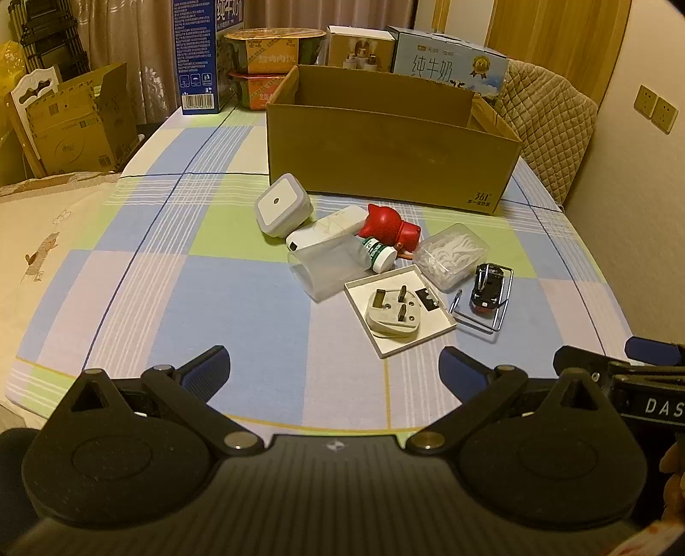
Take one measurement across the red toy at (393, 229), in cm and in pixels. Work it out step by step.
Actual size ≈ 6.3 cm
Endpoints: (366, 218), (418, 239)
Apparent size = sqrt((418 - 366)^2 + (239 - 218)^2) = 56 px
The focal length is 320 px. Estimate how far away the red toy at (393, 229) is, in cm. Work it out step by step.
Depth = focal length * actual size / apparent size = 320 * 6.3 / 56 = 36.0 cm
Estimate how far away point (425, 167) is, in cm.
38.3
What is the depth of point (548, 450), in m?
0.047
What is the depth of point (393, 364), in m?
0.274
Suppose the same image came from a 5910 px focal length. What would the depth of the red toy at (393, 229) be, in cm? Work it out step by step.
Depth = focal length * actual size / apparent size = 5910 * 6.3 / 56 = 664.9 cm
